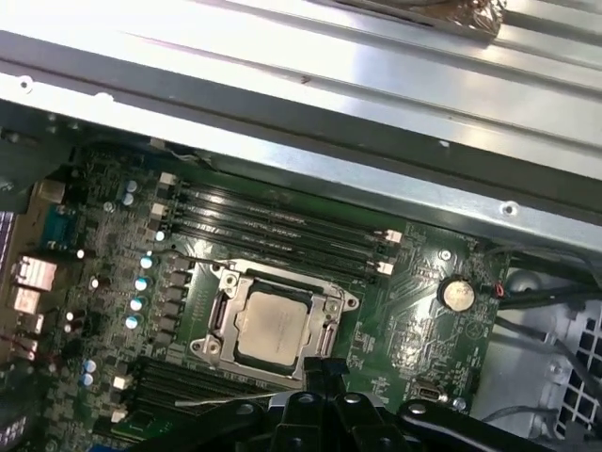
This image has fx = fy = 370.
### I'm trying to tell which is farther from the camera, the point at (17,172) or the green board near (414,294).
The green board near (414,294)

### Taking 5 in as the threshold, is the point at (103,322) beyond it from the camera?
Yes

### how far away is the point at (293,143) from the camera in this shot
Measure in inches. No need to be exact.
About 4 in

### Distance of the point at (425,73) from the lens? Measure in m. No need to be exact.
About 0.28 m

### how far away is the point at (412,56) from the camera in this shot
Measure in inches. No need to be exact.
About 11 in

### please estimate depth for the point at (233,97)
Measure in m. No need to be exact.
About 0.10 m

